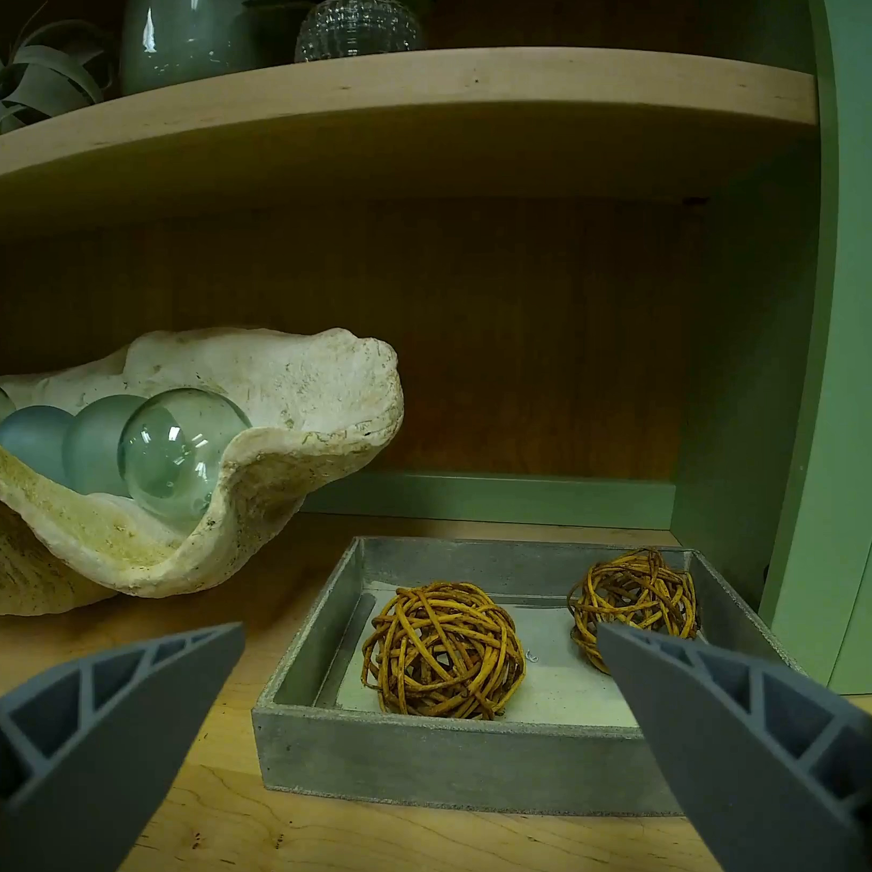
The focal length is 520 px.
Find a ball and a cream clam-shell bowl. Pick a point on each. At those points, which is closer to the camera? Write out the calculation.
Ball: pixel (175, 442), depth ≈ 33.8 cm
Cream clam-shell bowl: pixel (23, 545), depth ≈ 28.6 cm
Compare the depths: 28.6 < 33.8
Closer: cream clam-shell bowl
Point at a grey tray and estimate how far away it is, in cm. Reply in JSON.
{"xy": [569, 751], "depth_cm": 21.3}
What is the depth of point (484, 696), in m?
0.24
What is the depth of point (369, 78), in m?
0.25
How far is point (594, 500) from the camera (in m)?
0.56
